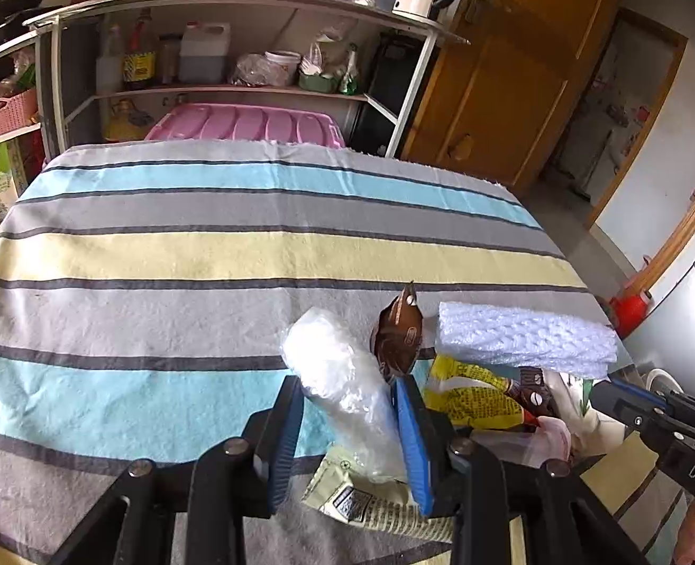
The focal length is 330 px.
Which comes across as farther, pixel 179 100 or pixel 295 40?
pixel 295 40

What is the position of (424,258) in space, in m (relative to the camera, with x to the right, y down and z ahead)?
(0.059, -0.019, 0.243)

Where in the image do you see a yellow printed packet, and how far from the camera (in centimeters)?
(473, 391), 14.4 centimeters

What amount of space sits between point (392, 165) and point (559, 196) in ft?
9.07

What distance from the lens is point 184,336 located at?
0.483ft

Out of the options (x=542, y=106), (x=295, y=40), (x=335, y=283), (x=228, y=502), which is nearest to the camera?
(x=228, y=502)

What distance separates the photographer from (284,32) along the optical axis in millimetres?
909

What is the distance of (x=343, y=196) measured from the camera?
27.5 centimetres

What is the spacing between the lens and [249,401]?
135 mm

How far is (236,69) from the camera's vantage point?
859 millimetres

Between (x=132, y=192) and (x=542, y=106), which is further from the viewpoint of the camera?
(x=542, y=106)

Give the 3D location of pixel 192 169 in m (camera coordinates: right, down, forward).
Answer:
(-0.135, -0.101, 0.252)

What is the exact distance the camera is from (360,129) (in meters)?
1.18

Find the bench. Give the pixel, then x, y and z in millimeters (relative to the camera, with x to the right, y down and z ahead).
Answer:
(193,254), at (-95, -18, 186)

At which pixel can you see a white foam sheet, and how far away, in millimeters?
(526,338), 144 millimeters

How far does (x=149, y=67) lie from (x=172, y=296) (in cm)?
103.8

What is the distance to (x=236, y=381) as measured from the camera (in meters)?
0.14

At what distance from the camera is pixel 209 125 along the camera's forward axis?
753mm

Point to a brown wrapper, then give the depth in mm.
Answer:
(399, 333), 150 mm

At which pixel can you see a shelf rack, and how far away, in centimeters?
(246, 90), 88.8 centimeters

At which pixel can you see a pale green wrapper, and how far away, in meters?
[367, 502], 0.104 meters

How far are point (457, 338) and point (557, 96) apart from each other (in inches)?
58.50

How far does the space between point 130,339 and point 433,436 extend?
5.71 inches
